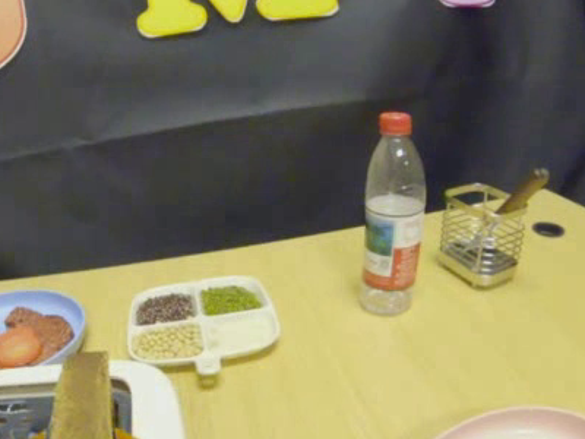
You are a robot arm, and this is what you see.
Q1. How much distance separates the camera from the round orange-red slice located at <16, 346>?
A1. around 41.5 centimetres

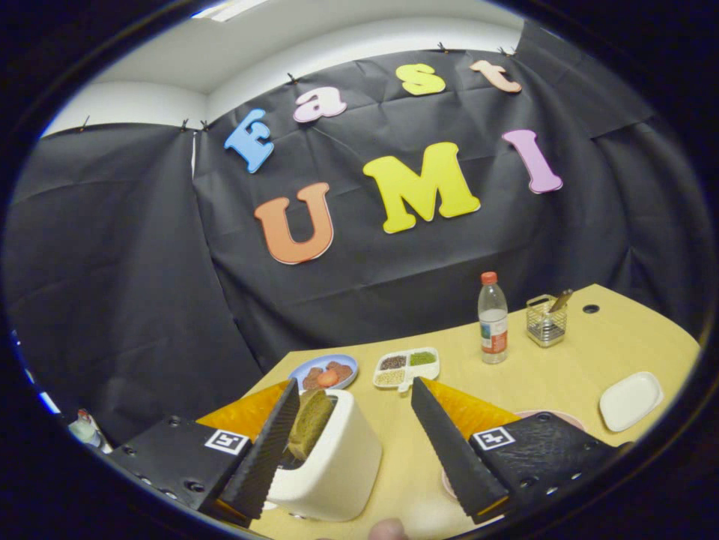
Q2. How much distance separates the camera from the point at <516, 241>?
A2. around 74.9 centimetres

